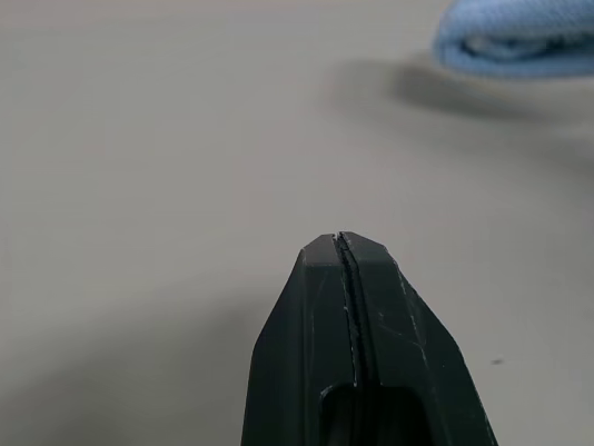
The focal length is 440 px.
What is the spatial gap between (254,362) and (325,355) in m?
0.011

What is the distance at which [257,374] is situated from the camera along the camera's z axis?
0.203 ft

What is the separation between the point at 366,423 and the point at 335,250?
0.105 ft

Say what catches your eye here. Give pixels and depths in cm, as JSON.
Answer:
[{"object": "towel", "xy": [554, 9], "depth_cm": 22.3}]

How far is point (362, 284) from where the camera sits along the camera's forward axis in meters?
0.072

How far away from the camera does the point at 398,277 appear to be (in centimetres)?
7.4

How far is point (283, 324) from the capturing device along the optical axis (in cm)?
6.9

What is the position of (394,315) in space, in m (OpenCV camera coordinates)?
(0.015, 0.014, 0.067)

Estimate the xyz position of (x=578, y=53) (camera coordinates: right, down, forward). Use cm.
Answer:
(15.9, -9.6, 24.2)

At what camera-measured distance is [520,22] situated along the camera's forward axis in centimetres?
23.4

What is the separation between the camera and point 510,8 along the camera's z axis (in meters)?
0.235

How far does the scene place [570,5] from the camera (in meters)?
0.219

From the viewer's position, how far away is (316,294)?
71 millimetres

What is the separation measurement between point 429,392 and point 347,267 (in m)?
0.026

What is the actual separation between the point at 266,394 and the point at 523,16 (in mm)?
253
